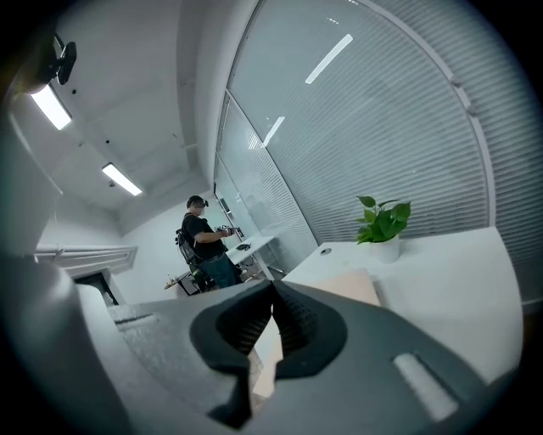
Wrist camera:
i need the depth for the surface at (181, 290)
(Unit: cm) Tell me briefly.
Roughly 290.2cm from the viewpoint.
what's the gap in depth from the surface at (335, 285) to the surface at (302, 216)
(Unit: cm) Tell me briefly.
71.0cm.
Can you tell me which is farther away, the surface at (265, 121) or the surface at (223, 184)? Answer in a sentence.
It's the surface at (223, 184).
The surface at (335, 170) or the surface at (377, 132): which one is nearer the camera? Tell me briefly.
Should be the surface at (377, 132).
